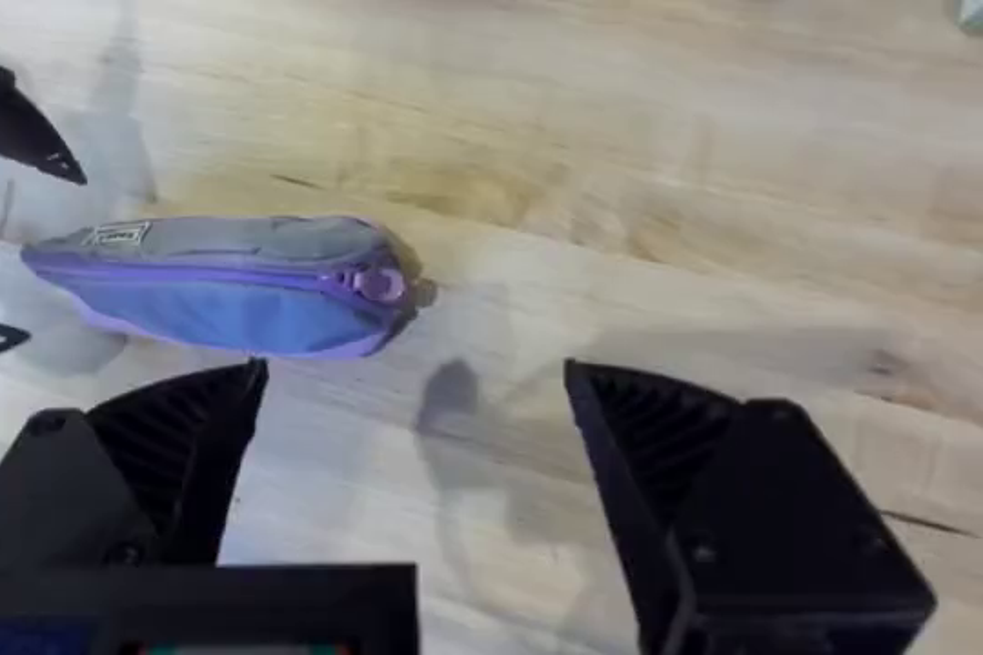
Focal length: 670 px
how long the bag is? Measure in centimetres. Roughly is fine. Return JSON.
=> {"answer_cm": 20}
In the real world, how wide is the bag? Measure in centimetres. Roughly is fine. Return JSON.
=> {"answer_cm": 7}
